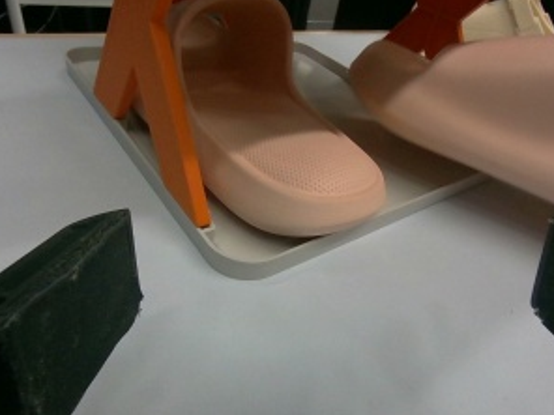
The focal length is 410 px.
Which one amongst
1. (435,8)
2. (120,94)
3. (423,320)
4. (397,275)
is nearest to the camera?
(423,320)

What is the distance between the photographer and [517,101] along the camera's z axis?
207 millimetres

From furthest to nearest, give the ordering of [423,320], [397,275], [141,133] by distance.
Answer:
[141,133] > [397,275] > [423,320]

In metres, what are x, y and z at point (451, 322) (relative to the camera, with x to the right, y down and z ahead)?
(0.081, 0.053, 0.182)

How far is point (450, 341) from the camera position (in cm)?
17.3

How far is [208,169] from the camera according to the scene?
199 millimetres

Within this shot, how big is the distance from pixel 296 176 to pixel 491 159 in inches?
4.63

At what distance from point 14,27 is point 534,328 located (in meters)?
1.91

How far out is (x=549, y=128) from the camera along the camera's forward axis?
20.5cm

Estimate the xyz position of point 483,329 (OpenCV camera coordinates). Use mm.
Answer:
(95, 56, 181)

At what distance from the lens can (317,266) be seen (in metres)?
0.20

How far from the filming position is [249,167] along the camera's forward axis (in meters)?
0.19

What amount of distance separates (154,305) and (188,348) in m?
0.03

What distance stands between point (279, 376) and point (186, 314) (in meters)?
0.04

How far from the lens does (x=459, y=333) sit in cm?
17.7

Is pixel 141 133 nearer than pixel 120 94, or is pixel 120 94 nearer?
pixel 120 94

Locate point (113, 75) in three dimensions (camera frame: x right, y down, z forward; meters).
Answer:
(-0.089, -0.072, 0.227)

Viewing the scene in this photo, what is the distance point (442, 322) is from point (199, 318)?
0.11m

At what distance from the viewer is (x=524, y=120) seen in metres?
0.21

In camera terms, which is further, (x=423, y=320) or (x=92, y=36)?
(x=92, y=36)

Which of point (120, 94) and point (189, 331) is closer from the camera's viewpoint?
point (189, 331)

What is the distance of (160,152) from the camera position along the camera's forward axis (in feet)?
0.65

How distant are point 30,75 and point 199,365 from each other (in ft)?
0.85
